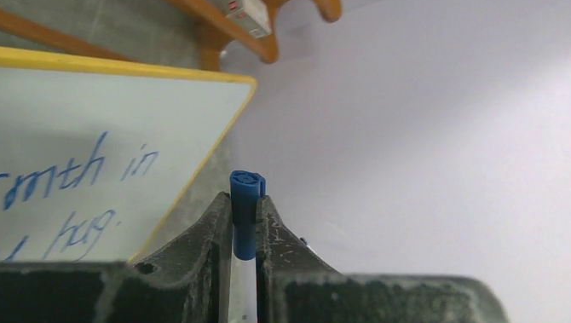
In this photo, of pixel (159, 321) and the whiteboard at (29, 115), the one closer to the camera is pixel (159, 321).
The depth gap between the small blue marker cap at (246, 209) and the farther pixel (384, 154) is 615 millimetres.
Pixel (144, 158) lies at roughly 279 millimetres from the camera.
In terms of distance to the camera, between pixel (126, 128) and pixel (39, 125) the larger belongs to pixel (126, 128).
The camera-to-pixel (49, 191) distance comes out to 207 millimetres.
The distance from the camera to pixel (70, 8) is 465 millimetres.
